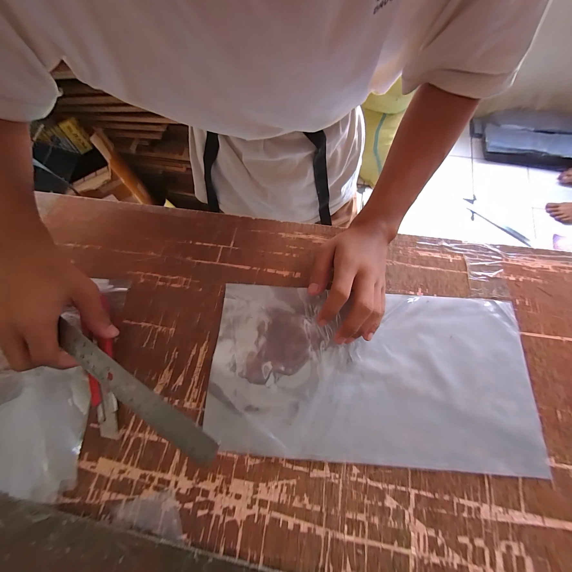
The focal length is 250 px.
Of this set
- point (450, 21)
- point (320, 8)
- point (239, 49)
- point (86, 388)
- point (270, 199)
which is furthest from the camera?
point (270, 199)

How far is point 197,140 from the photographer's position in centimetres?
45.8

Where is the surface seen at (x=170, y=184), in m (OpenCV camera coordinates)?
(-0.580, -0.507, 1.258)

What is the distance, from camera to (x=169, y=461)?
277 millimetres

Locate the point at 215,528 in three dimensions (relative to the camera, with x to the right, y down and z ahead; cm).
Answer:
(-7.1, 24.6, 25.5)

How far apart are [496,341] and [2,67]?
2.007 ft

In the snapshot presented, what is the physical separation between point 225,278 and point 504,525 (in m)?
0.401

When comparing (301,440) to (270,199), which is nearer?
(301,440)

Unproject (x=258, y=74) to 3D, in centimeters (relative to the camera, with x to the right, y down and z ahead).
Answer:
(-2.7, -20.3, 24.2)

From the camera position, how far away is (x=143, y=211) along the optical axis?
1.288 feet

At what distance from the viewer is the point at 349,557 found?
9.64 inches

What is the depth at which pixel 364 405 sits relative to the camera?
282mm

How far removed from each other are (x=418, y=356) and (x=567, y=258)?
0.260 metres

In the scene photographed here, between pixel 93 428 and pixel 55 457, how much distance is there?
39 millimetres

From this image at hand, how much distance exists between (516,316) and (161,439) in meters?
0.451

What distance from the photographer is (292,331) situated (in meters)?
0.316

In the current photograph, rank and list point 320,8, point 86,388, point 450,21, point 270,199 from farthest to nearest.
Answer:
1. point 270,199
2. point 86,388
3. point 450,21
4. point 320,8

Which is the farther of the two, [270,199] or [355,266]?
[270,199]

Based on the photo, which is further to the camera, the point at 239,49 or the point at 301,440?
the point at 301,440

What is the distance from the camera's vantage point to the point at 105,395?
293 mm

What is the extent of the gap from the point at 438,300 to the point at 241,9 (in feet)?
1.148

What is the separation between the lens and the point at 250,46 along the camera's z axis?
217 mm

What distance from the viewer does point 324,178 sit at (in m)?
0.469
